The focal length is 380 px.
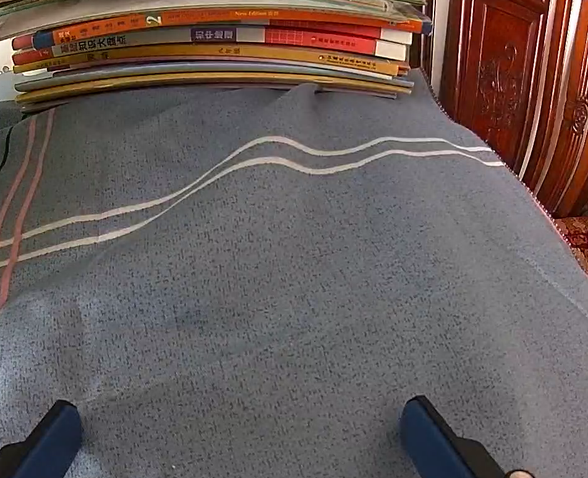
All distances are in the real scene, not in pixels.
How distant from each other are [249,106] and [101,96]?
0.103 meters

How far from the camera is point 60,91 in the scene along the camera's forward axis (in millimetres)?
209

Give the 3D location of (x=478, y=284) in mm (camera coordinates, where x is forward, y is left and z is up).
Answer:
(150, -80, -17)

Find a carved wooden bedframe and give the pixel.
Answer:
[558,96]

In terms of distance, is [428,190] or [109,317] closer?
[109,317]

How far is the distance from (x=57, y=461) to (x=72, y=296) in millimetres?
65

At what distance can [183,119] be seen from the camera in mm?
201

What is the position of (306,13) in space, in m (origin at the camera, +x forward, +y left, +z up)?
(0.208, -0.012, 0.141)

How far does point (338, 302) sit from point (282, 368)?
0.110 ft

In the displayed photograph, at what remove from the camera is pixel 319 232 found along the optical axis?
15.7cm

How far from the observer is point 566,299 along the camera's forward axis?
0.154 meters

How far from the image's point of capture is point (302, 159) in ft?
0.592

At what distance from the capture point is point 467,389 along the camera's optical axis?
0.382 feet

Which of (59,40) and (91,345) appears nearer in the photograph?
(91,345)

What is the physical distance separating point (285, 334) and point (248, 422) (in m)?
0.033

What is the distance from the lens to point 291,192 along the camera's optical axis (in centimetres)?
16.4

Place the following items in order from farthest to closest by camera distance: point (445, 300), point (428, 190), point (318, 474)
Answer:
1. point (428, 190)
2. point (445, 300)
3. point (318, 474)

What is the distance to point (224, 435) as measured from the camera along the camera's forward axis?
10.0 cm
